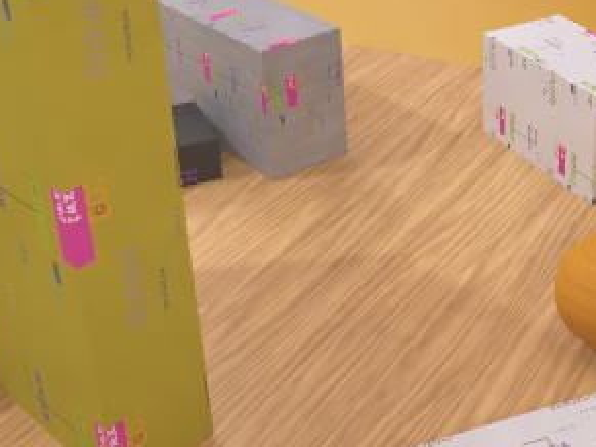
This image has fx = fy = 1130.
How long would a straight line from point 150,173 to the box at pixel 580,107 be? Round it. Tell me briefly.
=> My estimate is 32 cm.
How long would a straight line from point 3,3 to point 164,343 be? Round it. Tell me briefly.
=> My estimate is 16 cm.
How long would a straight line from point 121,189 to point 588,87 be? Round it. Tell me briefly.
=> My estimate is 33 cm.
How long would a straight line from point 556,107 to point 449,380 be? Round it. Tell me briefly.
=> My estimate is 22 cm.
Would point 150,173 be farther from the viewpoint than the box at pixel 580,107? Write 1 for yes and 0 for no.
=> 0
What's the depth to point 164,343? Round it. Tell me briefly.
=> It's about 50 cm away.
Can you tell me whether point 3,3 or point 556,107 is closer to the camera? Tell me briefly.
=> The nearer one is point 3,3.
